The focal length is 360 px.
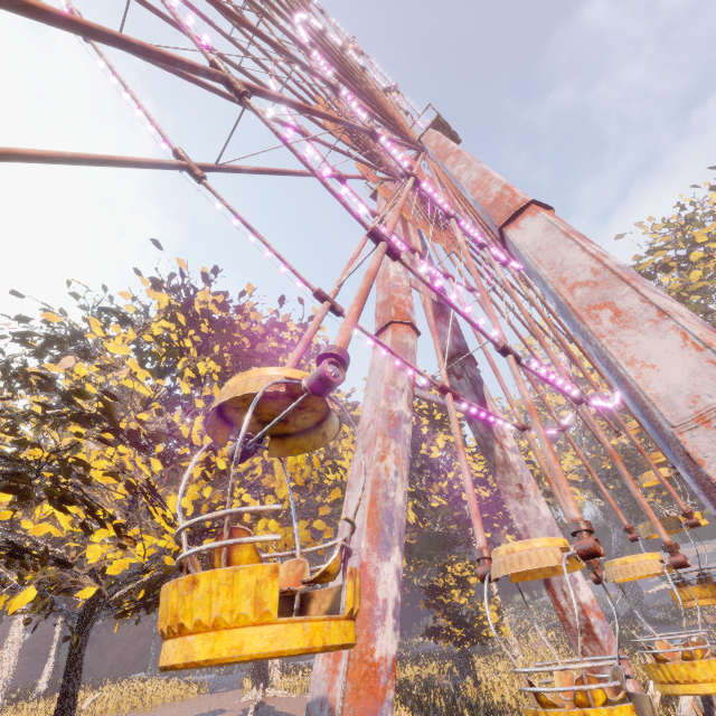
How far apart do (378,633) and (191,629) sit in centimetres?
589

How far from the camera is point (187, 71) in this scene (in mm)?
6094

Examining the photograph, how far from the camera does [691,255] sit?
26.1 meters

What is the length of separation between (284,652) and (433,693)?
33.7 metres

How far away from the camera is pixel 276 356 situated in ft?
64.2

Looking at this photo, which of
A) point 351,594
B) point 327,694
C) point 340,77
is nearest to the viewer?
point 351,594

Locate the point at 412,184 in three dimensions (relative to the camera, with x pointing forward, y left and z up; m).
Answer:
(12.81, -1.94, 6.23)

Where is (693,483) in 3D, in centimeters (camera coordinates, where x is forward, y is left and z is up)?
(455, -426, -160)

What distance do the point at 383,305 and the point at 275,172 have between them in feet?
21.1

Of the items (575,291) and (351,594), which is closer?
(351,594)

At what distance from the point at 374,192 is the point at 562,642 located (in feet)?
159

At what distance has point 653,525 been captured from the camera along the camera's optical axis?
31.0 feet

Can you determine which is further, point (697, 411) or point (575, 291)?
point (575, 291)

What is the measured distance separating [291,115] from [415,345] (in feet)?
35.8

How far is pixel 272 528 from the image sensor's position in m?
11.5

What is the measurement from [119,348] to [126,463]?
4.63 m

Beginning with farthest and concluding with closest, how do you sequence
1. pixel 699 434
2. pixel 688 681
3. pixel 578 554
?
pixel 688 681 → pixel 578 554 → pixel 699 434

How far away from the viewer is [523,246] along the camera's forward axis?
9.65m

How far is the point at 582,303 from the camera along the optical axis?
694 centimetres

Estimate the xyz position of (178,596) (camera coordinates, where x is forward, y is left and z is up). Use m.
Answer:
(2.72, 1.36, -1.81)

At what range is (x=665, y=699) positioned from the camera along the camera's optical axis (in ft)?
61.4

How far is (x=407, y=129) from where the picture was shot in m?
21.0
